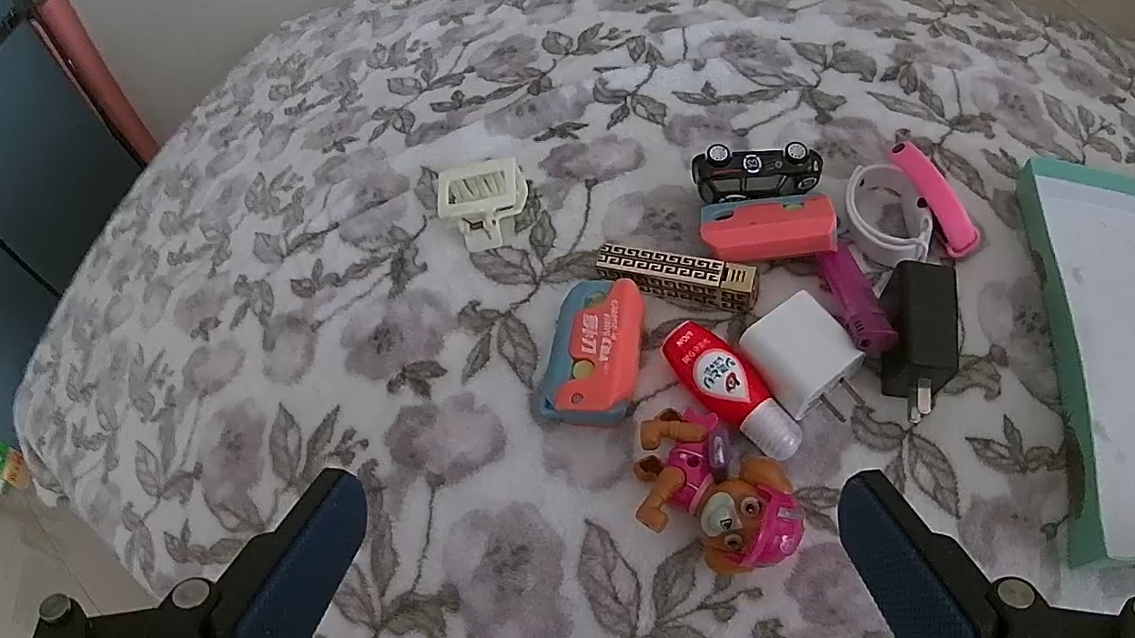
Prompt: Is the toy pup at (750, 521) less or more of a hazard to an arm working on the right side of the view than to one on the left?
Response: More

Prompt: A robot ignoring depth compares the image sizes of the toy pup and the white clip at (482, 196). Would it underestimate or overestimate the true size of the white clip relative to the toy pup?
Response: Underestimate

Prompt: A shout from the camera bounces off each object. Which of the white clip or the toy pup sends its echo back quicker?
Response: The toy pup

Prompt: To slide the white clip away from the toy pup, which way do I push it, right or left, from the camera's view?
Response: Left

